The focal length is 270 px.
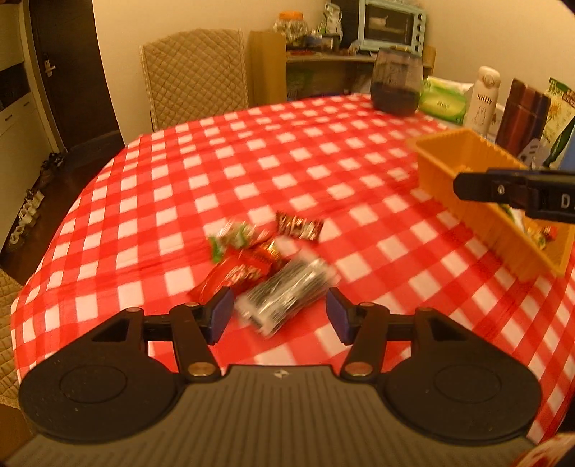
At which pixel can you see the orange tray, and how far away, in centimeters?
(439, 174), 29.4 centimeters

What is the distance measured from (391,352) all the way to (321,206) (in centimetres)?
18.9

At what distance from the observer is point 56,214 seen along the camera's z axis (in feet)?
4.871

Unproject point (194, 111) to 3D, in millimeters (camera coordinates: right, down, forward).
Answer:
(-354, -482, 1013)

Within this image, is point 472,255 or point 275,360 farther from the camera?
point 472,255

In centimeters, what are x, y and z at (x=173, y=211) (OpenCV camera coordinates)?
(-13.6, -2.0, 32.5)

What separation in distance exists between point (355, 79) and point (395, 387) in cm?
155.5

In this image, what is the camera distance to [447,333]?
0.074m

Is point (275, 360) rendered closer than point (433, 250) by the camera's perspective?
Yes

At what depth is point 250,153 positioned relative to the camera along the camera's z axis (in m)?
0.415

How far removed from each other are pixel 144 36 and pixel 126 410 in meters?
1.362

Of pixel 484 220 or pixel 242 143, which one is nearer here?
pixel 484 220

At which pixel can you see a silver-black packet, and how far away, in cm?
(288, 291), 21.7 cm

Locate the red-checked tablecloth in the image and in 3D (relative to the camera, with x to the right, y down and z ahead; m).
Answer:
(288, 151), at (0.013, -0.121, 0.420)

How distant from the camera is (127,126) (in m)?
1.128

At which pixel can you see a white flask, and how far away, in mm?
(483, 97), 430 mm

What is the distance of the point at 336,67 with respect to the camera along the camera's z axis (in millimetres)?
1321

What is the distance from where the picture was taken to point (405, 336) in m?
0.087

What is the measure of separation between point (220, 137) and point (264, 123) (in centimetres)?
9.6

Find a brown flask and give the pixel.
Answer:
[523, 115]

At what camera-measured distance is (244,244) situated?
0.260 meters

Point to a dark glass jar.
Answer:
(395, 84)

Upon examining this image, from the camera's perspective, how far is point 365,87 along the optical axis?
1229 mm
